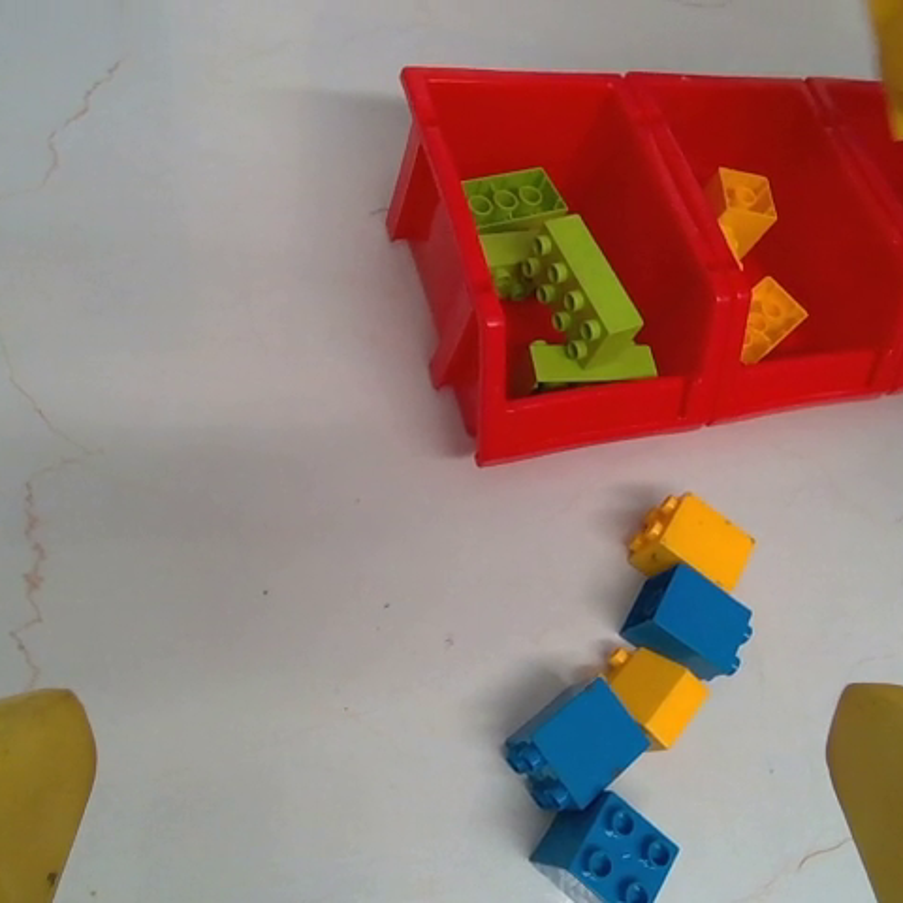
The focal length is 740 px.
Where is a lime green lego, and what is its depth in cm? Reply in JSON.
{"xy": [506, 202], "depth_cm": 38.5}
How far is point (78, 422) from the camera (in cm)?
31.1
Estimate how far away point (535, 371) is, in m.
0.340
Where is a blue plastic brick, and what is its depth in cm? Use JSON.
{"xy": [582, 742], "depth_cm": 27.5}
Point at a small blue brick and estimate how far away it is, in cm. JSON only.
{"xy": [602, 855], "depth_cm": 25.1}
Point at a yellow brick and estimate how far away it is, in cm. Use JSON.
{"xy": [685, 531], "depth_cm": 32.5}
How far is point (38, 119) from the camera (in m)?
0.368
